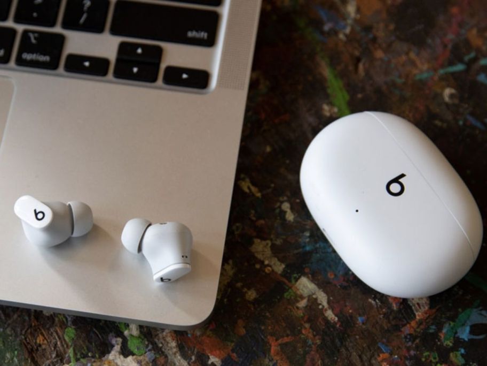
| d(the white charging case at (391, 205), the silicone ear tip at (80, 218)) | 10.2 cm |
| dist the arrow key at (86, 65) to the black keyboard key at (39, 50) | 1.8 cm |
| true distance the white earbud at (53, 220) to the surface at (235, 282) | 6.6 cm |
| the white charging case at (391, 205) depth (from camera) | 27.8 cm |
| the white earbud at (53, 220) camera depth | 26.9 cm |
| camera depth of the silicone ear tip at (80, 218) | 27.6 cm |
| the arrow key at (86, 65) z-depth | 30.7 cm |
